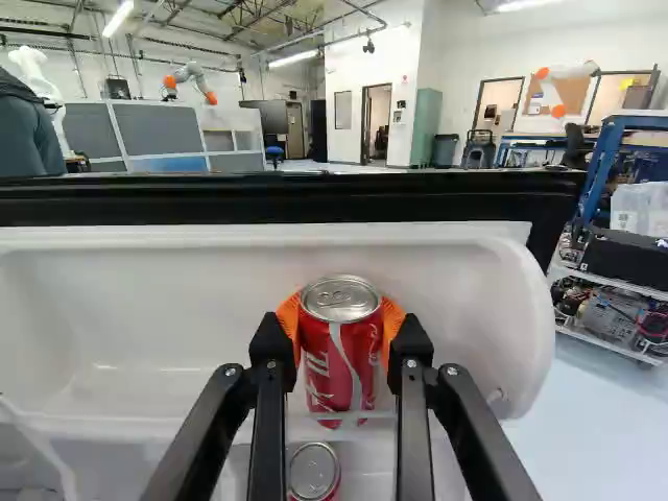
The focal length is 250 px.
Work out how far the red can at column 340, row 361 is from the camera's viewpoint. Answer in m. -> ~0.143 m
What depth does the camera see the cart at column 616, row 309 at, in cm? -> ~97.4 cm
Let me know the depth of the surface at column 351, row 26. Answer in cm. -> ~574.4 cm
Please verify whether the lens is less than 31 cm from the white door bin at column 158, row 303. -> Yes
